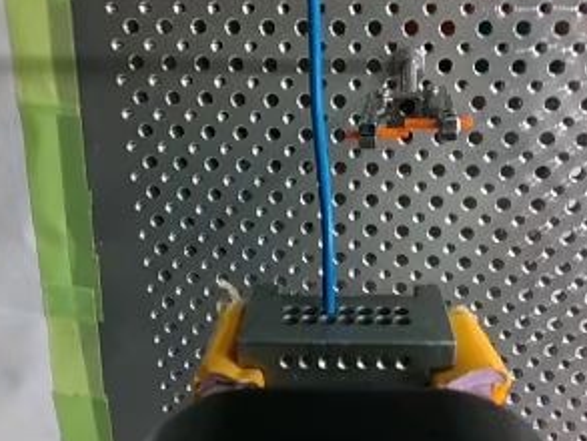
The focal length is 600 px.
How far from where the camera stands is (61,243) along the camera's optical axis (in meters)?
0.424

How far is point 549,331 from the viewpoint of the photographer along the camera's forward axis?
1.252 feet

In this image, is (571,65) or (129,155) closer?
(571,65)

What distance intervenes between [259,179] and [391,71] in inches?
4.16

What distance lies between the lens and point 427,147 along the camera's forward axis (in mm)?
354

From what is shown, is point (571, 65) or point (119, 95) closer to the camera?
point (571, 65)

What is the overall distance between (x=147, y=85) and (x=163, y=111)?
0.017 m

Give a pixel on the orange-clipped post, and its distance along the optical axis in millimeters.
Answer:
[407,109], 230 millimeters

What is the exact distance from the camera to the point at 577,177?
347mm

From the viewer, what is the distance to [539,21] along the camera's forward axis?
0.318 metres

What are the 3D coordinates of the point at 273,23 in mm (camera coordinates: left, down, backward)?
(11, -112, -349)

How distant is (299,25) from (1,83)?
0.624ft

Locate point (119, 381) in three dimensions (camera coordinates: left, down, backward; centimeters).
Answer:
(12.9, 12.0, -45.9)

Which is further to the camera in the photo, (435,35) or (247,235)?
(247,235)

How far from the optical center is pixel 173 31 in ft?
1.171

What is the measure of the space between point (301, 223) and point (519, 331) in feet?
0.525

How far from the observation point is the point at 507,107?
0.337 m

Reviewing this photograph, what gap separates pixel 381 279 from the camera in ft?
1.279

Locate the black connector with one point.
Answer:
[343, 331]
